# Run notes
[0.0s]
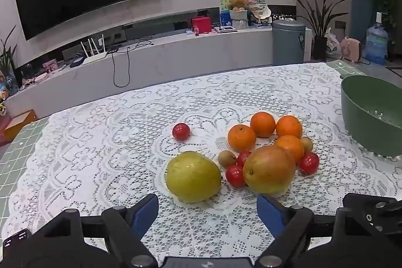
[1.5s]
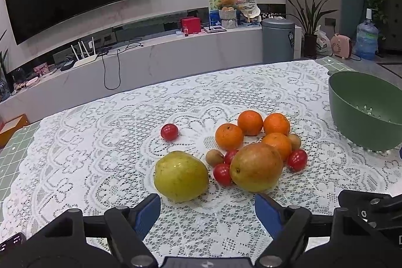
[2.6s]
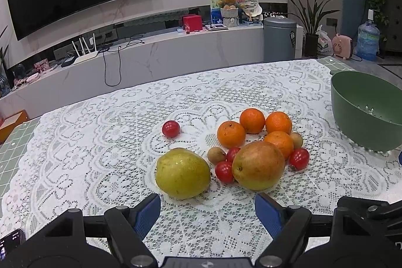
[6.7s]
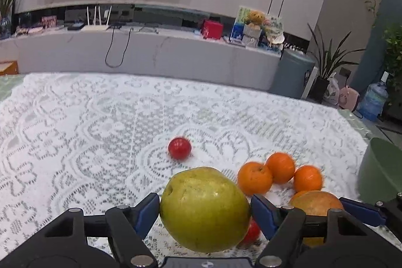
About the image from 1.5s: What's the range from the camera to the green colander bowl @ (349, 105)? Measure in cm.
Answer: 28.2 centimetres
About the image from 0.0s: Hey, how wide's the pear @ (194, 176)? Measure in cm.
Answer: 6.8 centimetres
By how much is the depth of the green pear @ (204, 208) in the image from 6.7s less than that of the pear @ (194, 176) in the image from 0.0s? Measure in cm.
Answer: 13.2 centimetres
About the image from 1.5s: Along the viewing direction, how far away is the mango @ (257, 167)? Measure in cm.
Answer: 25.2 centimetres
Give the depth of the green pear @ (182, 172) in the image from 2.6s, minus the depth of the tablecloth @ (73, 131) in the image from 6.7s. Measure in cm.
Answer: -4.2 centimetres
